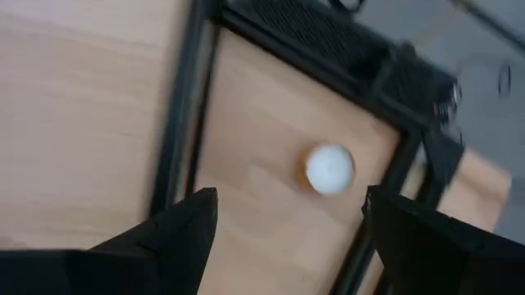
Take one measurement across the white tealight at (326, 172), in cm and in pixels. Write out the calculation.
Actual size ≈ 5.6 cm
Opposite edges: (326, 142), (326, 194)
Size in pixels = 194 - 142 = 52 px
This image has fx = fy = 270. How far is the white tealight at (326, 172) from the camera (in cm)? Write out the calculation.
Distance from the camera = focal length · actual size / size in pixels = 270 · 5.6 / 52 = 29.1 cm
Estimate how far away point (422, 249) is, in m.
0.071
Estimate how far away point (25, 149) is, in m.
0.134
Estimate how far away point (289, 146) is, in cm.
31.1
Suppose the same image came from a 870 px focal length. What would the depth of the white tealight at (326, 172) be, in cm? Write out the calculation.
Distance from the camera = focal length · actual size / size in pixels = 870 · 5.6 / 52 = 93.7 cm
